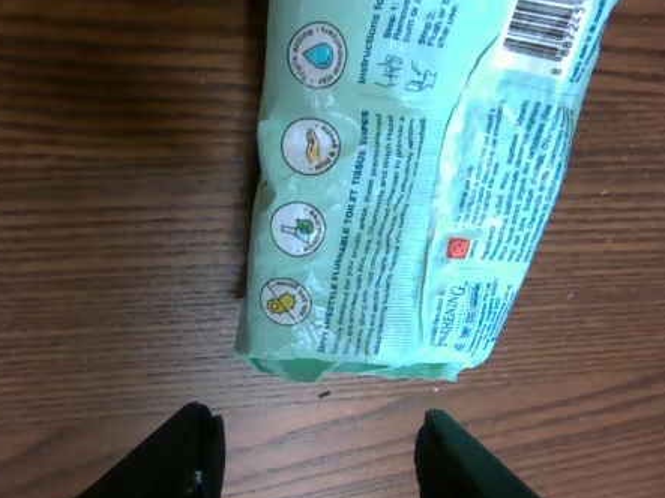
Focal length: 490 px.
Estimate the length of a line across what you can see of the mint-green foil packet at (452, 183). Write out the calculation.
Actual span ~ 7.3 cm
Opposite edges: (262, 165), (556, 193)
Apparent span = sqrt((556 - 262)**2 + (193 - 165)**2) = 295 px
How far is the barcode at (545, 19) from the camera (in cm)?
10.4
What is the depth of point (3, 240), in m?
0.131
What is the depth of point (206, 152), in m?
0.127
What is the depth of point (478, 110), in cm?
11.2
